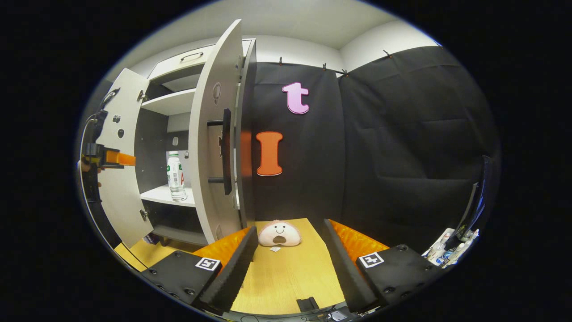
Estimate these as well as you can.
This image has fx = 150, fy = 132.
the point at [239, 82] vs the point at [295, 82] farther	point at [295, 82]
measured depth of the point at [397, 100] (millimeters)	601
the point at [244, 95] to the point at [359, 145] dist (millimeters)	851
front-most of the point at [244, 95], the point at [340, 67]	point at [244, 95]
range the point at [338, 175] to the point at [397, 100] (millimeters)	747
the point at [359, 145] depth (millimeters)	921
